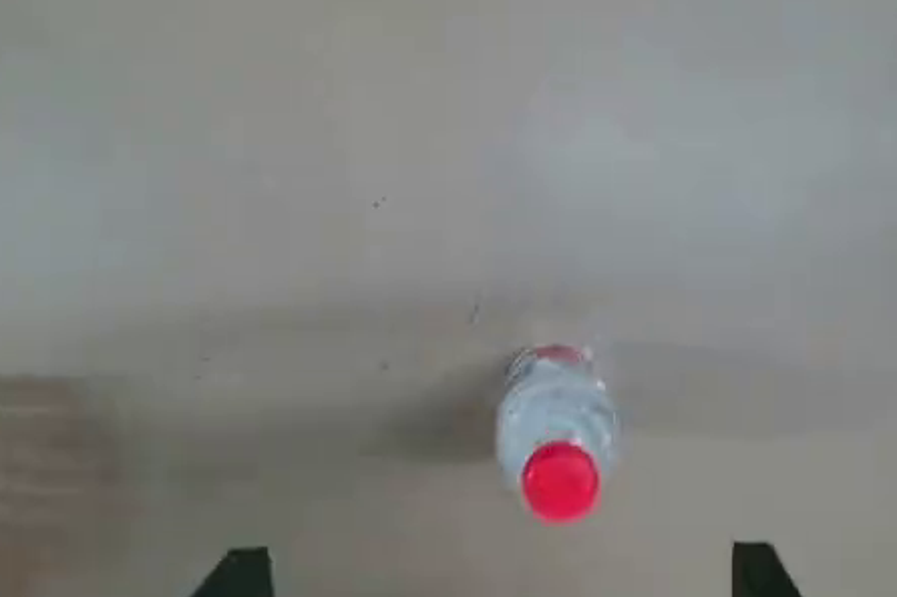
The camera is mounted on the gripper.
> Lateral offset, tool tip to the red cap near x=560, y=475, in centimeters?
right by 1.1 centimeters
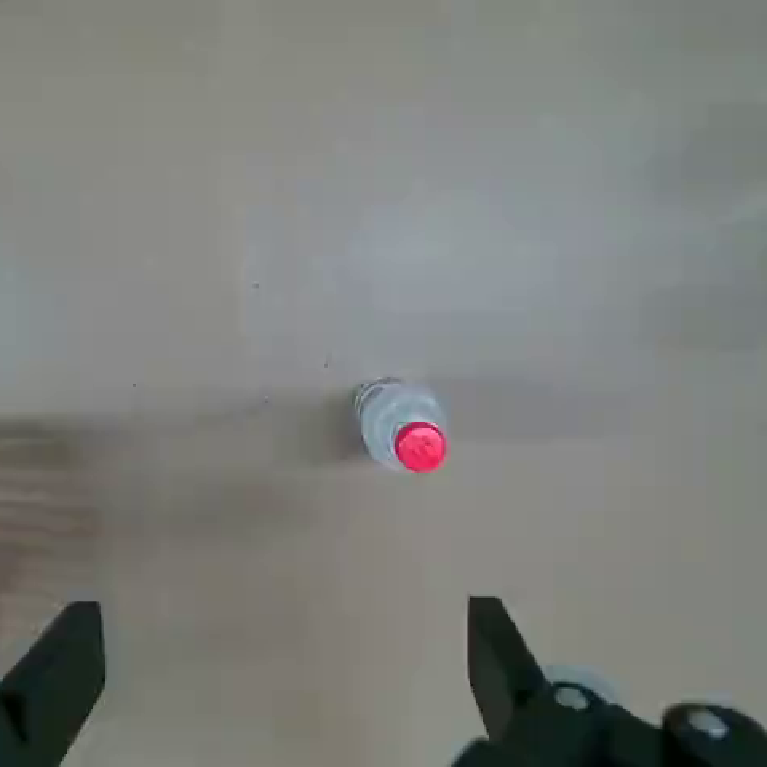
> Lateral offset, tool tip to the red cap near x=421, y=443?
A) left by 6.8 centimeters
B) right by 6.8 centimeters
B) right by 6.8 centimeters
